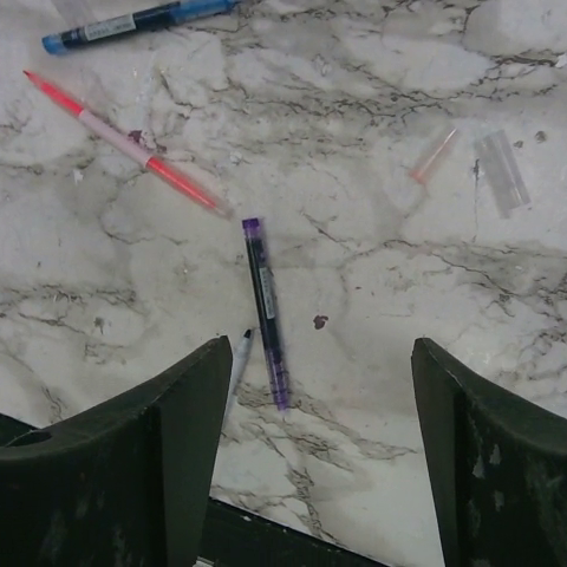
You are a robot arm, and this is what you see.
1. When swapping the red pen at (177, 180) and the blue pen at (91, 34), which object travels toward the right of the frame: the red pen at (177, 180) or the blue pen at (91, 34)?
The blue pen
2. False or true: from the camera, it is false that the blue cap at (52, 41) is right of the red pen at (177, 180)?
True
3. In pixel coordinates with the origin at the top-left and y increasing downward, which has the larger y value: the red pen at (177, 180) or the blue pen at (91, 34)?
The red pen
